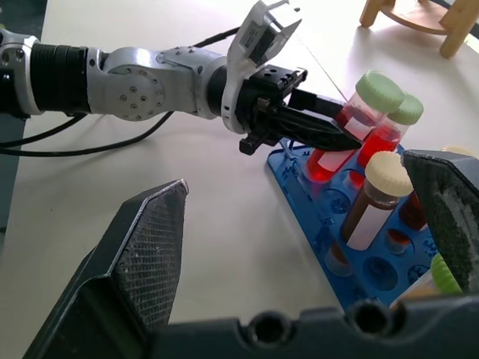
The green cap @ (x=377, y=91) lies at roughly 24 cm from the camera.
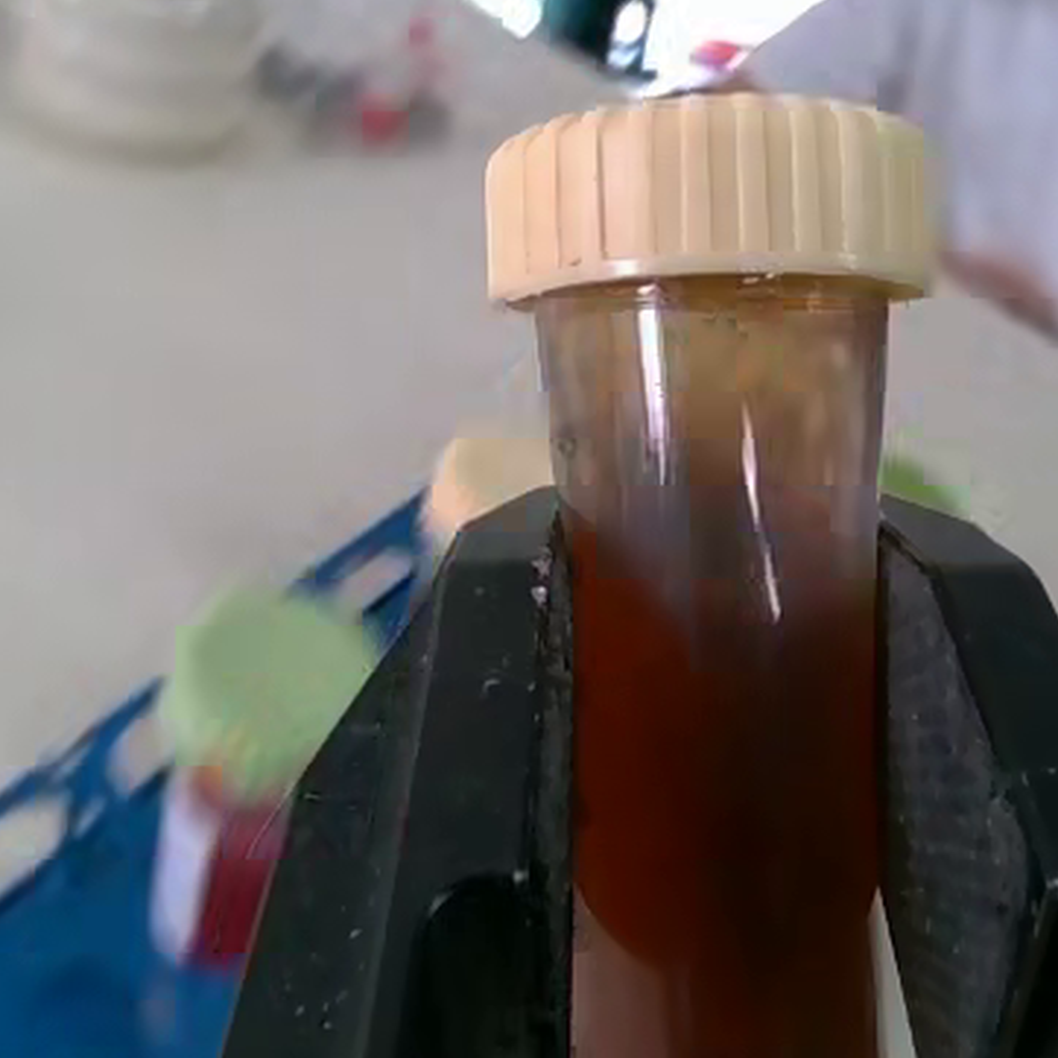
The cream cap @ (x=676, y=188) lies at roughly 8 cm from the camera.
